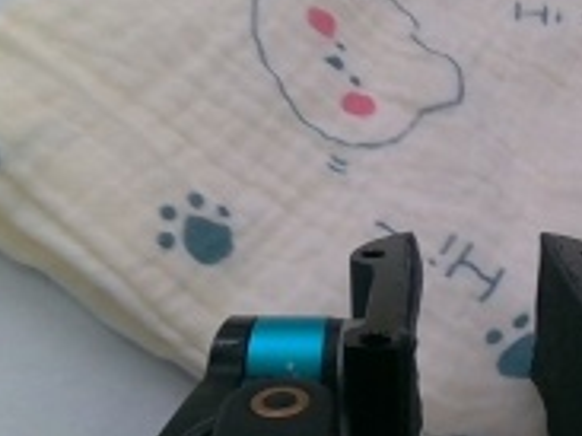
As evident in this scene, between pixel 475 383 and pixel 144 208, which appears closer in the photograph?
pixel 475 383

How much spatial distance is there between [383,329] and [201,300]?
0.06 metres

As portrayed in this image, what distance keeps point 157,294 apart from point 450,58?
0.10m

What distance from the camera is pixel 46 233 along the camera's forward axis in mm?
131

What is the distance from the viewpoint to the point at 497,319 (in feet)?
0.39

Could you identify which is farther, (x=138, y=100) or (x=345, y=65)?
(x=345, y=65)

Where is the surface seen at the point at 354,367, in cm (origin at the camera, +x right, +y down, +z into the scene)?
(0.7, 1.6, 7.3)

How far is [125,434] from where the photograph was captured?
12.2 cm

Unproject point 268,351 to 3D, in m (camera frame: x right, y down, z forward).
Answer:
(-0.002, 0.016, 0.082)

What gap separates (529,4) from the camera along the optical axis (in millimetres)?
201

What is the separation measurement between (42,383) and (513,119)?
122 millimetres

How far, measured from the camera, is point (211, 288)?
0.13 meters

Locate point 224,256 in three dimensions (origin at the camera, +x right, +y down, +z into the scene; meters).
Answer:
(-0.011, 0.007, 0.126)

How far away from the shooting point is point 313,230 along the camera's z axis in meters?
0.14

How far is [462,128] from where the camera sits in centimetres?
16.9

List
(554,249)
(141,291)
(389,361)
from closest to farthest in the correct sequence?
1. (389,361)
2. (554,249)
3. (141,291)

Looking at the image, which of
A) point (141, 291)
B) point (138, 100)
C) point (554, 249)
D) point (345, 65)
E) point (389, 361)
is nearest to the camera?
point (389, 361)

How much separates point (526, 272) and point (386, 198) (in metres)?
0.04

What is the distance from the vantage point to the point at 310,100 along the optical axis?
16.4 centimetres

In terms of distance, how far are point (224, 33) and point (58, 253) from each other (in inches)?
2.54

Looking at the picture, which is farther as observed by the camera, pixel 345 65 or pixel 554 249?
pixel 345 65

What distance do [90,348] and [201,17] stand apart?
7.8 centimetres

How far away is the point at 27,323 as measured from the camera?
13.5 centimetres
